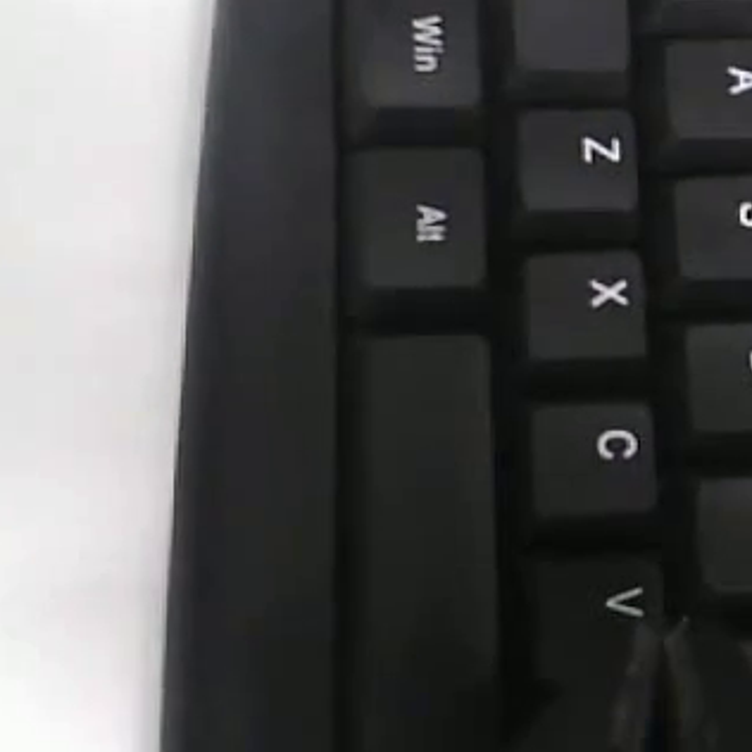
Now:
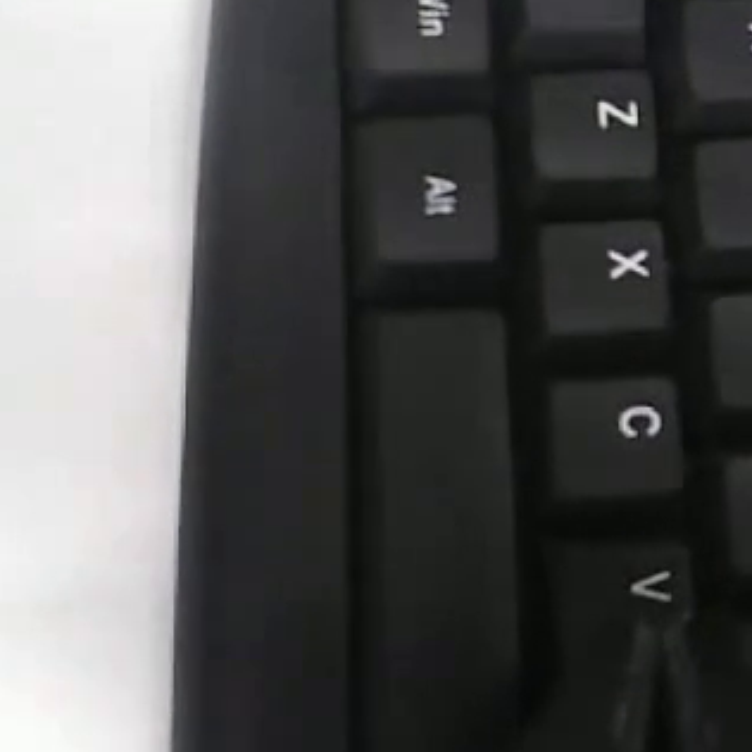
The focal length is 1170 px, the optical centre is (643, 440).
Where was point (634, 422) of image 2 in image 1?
[611, 444]
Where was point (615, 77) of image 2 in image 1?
[599, 115]
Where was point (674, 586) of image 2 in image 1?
[646, 602]
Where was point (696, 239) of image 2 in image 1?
[673, 271]
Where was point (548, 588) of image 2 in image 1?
[526, 601]
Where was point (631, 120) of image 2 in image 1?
[614, 156]
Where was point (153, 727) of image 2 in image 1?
[143, 727]
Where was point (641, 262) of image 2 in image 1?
[621, 292]
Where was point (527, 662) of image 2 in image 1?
[504, 671]
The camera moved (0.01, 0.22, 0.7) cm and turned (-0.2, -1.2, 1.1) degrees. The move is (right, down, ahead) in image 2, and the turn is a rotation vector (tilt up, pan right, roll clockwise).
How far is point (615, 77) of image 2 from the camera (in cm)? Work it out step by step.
Match in image 1: (599, 115)
Lens distortion: small
Corrected for the turn = (599, 115) rotated by (0.2, 1.2, -1.1) degrees = (617, 111)
Shift in y = 111 - 77 = 34 px
Pixels from centre = 111 - 440 = -329 px
Depth = (focal length * move down - pixels from centre * move ahead) / shift = (1170 * 0.22 - (-329) * 0.7) / 34 = (257.4 - (-230.3)) / 34 = 487.7 / 34 = 14.3 cm
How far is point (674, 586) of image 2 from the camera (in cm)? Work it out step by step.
Match in image 1: (646, 602)
Lens distortion: small
Corrected for the turn = (646, 602) rotated by (0.2, 1.2, -1.1) degrees = (674, 598)
Shift in y = 598 - 586 = 12 px
Pixels from centre = 598 - 440 = 158 px
Depth = (focal length * move down - pixels from centre * move ahead) / shift = (1170 * 0.22 - 158 * 0.7) / 12 = (257.4 - 110.6) / 12 = 146.8 / 12 = 12.2 cm
